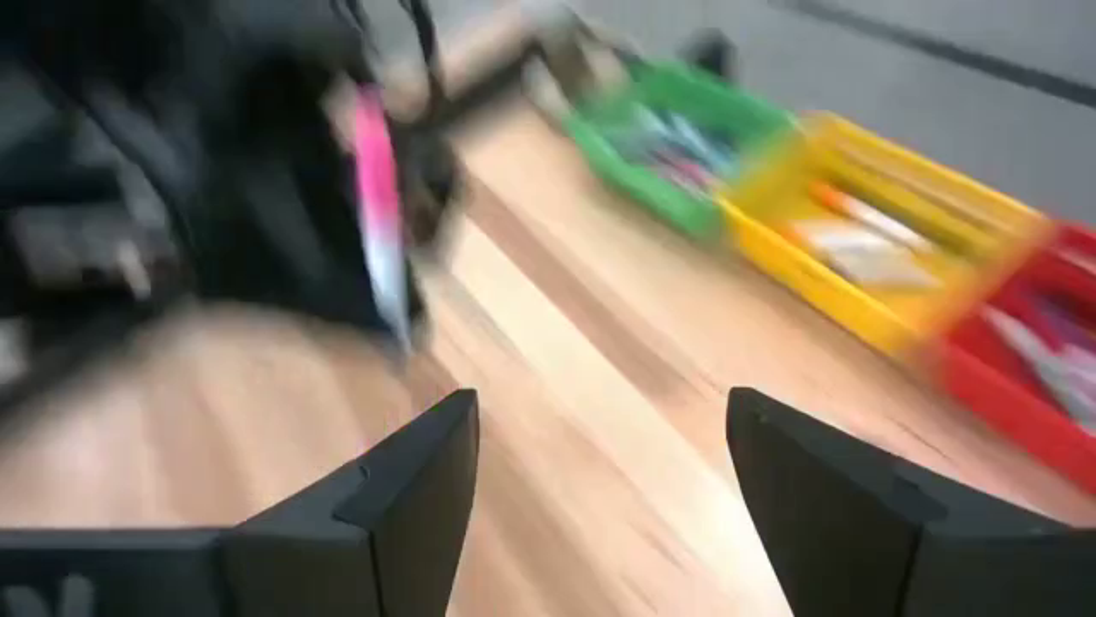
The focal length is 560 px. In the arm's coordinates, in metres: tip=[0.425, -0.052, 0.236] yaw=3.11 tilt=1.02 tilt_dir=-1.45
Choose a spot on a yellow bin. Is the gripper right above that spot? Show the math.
Yellow bin: pixel (983, 230)
Where the gripper would land: (675, 610)
Error right in the image ≈ 0.220 m
Error up in the image ≈ 0.200 m
Image right, in the arm's axes = (cos(yaw), sin(yaw)) = (cos(3.11), sin(3.11)) = (-1.000, 0.032)
Image up, in the arm's axes = (-sin(yaw), cos(yaw)) = (-0.032, -1.000)
Move = error right × image right + error up × image up = 0.220 × (-1.000, 0.032) + 0.200 × (-0.032, -1.000) = (-0.226, -0.193) m
Target = tip + move = (0.425, -0.052) + (-0.226, -0.193) = (0.199, -0.245) m
Length of the move = √((-0.226)² + (-0.193)²) = 0.297 m
Lined up (within 0.02 m)? 0.297 ≥ 0.02, so no
